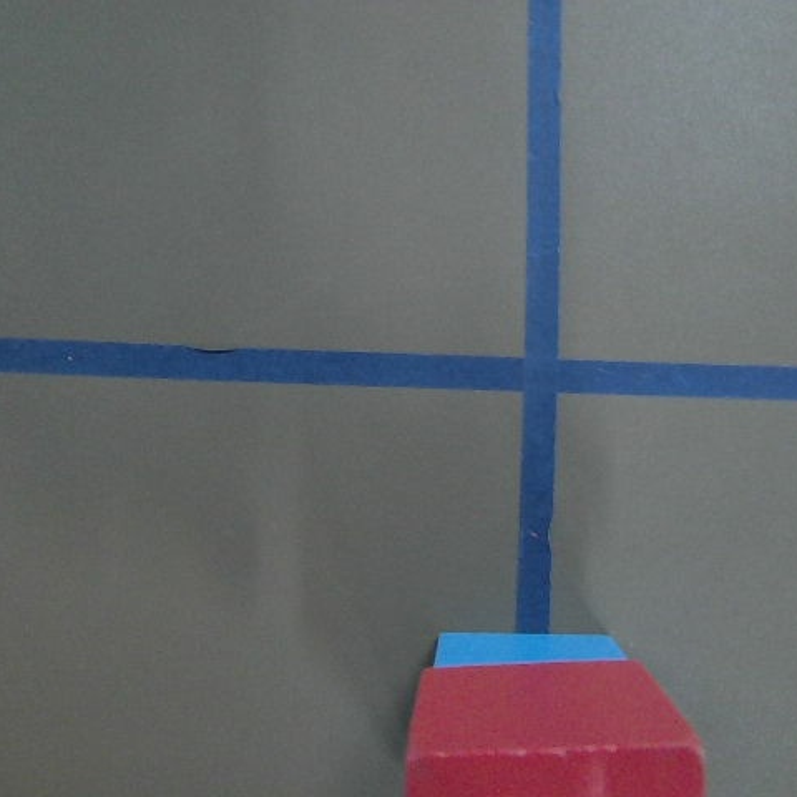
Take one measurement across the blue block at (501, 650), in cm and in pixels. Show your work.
Real size ≈ 5.0 cm
Endpoints: (437, 650), (620, 650)
Size in pixels = 620 − 437 = 183 px
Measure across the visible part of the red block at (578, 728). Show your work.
Real size ≈ 5.4 cm
Endpoints: (410, 728), (691, 728)
Size in pixels = 691 − 410 = 281 px
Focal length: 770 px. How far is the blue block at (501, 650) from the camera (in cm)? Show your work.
Distance = focal length × real size / size in pixels = 770 × 5.0 / 183 = 21.0 cm
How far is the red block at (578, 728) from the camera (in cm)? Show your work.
Distance = focal length × real size / size in pixels = 770 × 5.4 / 281 = 14.8 cm
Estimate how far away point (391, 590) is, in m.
0.225
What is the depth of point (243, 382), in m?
0.226
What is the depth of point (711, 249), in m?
0.233
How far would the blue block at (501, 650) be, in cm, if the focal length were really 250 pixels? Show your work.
Distance = focal length × real size / size in pixels = 250 × 5.0 / 183 = 6.8 cm
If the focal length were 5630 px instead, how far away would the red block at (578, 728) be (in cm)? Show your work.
Distance = focal length × real size / size in pixels = 5630 × 5.4 / 281 = 108.2 cm
